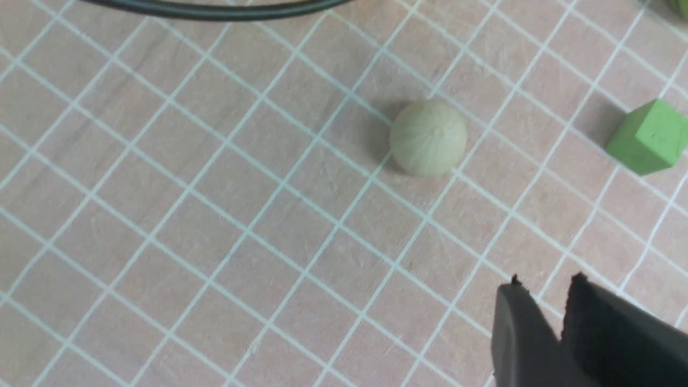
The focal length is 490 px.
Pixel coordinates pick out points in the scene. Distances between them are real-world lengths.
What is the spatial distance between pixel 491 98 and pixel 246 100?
0.592 ft

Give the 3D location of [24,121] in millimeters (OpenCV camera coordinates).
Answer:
(-222, -55, 330)

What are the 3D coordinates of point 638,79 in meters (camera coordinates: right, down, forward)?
(0.221, -0.095, 0.380)

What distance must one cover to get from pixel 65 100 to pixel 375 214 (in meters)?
0.226

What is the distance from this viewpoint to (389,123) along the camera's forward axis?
1.165 feet

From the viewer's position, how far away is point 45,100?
1.092ft

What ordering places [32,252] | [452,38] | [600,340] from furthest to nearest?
[452,38]
[32,252]
[600,340]

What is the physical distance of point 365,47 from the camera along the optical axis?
1.183 feet

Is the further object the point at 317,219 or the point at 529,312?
the point at 317,219

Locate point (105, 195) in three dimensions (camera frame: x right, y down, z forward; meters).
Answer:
(-0.167, -0.005, 0.328)

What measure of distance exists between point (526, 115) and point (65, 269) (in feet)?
1.112

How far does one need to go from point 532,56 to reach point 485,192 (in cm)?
11.4

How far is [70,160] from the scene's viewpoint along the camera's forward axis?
32.9 cm

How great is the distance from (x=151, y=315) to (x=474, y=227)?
0.228m

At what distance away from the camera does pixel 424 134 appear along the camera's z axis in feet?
1.033

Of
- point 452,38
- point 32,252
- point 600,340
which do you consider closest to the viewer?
point 600,340

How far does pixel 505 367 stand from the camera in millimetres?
85

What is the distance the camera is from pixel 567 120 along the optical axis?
1.212 ft

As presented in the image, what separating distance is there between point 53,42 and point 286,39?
160mm

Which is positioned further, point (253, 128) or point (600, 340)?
point (253, 128)

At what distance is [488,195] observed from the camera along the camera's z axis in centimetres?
35.5

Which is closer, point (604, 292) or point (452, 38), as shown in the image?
point (604, 292)

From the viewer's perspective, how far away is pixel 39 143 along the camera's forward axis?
0.329 meters
